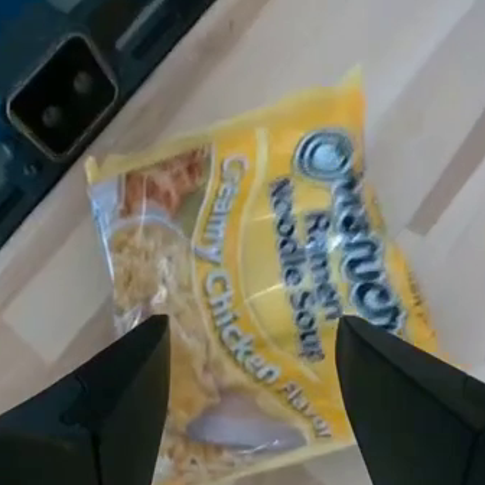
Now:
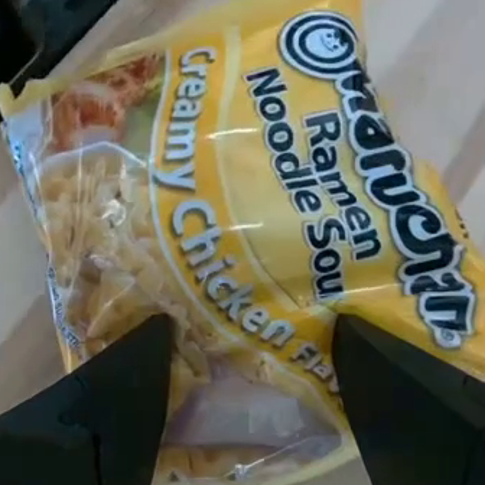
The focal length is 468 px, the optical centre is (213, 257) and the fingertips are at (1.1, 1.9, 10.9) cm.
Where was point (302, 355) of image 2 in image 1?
[286, 389]
